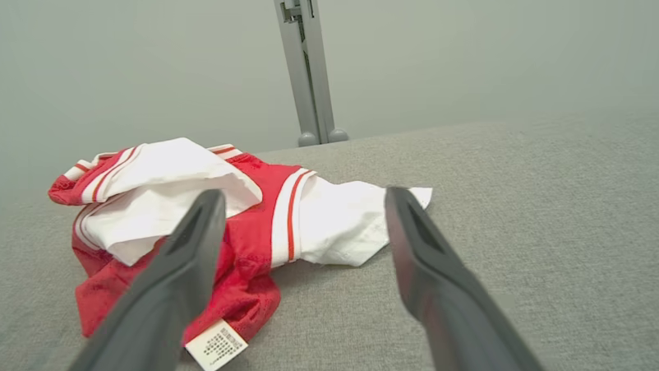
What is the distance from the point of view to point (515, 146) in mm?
422

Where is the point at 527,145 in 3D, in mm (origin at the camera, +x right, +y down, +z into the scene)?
(198, -40, 422)

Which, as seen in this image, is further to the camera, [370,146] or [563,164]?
[370,146]

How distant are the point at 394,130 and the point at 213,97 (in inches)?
14.87

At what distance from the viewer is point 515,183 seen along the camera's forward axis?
359mm

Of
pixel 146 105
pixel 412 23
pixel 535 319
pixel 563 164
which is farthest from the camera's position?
pixel 146 105

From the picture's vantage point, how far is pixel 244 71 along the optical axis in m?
0.786

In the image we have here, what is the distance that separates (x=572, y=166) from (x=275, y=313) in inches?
11.34

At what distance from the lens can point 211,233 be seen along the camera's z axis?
0.311ft

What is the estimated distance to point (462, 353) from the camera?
2.74 inches

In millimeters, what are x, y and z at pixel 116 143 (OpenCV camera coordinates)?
(-469, -91, 847)

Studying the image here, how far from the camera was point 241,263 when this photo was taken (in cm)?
26.2

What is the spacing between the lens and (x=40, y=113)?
81.9cm

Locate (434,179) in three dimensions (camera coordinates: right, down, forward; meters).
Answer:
(0.095, -0.005, 0.379)

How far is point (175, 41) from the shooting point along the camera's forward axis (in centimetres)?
75.3

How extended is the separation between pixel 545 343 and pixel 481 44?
25.30 inches

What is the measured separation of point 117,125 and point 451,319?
0.915 meters

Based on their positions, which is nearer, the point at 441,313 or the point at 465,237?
the point at 441,313

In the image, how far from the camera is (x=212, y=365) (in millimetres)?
218

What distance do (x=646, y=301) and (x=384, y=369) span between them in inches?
6.18

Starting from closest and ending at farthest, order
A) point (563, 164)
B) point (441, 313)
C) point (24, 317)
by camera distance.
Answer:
point (441, 313), point (24, 317), point (563, 164)

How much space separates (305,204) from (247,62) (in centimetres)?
54.3

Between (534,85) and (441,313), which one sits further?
(534,85)
